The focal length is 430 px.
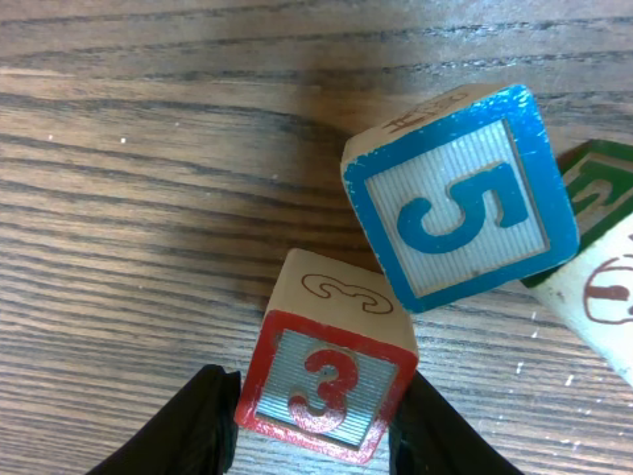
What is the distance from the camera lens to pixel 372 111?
0.307 feet

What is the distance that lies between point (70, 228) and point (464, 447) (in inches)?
4.08

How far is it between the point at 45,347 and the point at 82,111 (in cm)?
7.2

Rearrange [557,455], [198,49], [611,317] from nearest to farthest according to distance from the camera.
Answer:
[611,317], [198,49], [557,455]

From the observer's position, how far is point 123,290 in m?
0.115

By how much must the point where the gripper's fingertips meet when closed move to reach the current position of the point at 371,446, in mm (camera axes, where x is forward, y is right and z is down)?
(-10, 16, 7)

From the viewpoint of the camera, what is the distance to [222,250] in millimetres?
108

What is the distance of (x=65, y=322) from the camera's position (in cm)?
12.0

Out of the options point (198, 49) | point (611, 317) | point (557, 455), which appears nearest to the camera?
point (611, 317)

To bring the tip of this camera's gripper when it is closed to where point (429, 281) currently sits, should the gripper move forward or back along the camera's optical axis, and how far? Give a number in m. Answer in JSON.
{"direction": "back", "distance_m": 0.022}

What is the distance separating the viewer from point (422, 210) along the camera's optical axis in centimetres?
6.9

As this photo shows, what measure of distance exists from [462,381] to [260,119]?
84 mm

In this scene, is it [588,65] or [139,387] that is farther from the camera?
[139,387]

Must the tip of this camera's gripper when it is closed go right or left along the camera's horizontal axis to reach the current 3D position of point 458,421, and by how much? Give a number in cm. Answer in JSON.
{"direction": "right", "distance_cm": 2.8}

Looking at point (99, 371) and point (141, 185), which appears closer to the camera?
point (141, 185)

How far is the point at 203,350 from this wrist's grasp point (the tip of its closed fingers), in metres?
0.036

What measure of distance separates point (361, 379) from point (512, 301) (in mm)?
47

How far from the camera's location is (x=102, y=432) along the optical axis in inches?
5.25

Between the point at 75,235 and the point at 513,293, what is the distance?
0.112m

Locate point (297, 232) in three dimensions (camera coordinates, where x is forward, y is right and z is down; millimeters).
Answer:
(104, -5, -1)

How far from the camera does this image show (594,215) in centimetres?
7.3

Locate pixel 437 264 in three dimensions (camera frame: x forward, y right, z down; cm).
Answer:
(7.2, 2.0, 0.4)

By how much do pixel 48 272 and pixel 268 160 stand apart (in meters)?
0.071

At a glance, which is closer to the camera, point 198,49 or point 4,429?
point 198,49

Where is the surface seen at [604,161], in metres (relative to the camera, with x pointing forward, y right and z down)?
(0.082, 0.054, -0.014)

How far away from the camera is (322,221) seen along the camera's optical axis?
0.103 m

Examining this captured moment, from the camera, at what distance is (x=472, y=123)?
0.210ft
